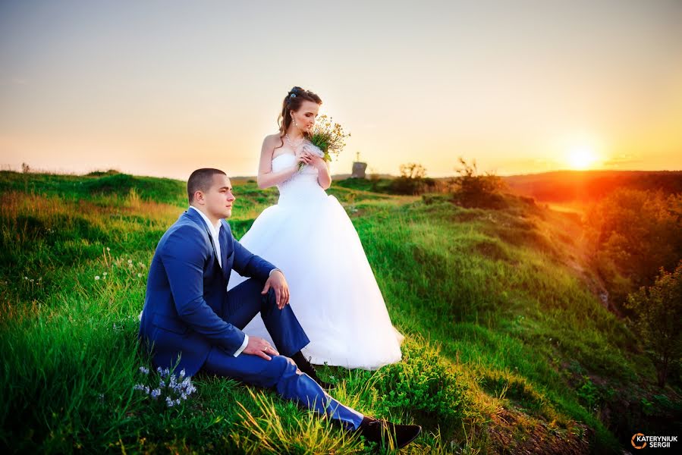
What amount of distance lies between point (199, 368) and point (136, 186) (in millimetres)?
15580

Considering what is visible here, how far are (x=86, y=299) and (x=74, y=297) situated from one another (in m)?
0.25

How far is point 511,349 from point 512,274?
11.9ft

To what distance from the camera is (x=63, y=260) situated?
23.6 ft

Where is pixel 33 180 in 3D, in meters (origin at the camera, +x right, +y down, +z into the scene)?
(-12.82, -1.98, 16.28)

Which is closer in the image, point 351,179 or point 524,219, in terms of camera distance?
point 524,219

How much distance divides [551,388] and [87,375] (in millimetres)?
7814

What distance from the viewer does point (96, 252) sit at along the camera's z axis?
7.70 meters

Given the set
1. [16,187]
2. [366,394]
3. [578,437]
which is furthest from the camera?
[16,187]

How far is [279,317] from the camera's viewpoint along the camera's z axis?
3.85 metres

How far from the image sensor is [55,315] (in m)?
4.39

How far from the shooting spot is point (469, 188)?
18266mm

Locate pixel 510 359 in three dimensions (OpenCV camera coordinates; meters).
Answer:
(3.36, 2.63, 7.76)

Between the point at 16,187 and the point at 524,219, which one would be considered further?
the point at 524,219

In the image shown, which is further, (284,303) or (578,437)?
(578,437)

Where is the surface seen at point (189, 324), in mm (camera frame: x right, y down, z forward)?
(-1308, 841, 3365)

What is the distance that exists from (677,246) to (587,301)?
10039mm

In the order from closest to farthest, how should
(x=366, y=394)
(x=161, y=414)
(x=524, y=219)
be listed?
(x=161, y=414) → (x=366, y=394) → (x=524, y=219)

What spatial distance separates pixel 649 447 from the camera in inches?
321

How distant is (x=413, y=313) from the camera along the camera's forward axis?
8.25 meters

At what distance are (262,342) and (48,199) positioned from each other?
30.8 ft

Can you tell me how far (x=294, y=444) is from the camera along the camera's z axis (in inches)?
112

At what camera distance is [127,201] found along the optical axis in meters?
12.1
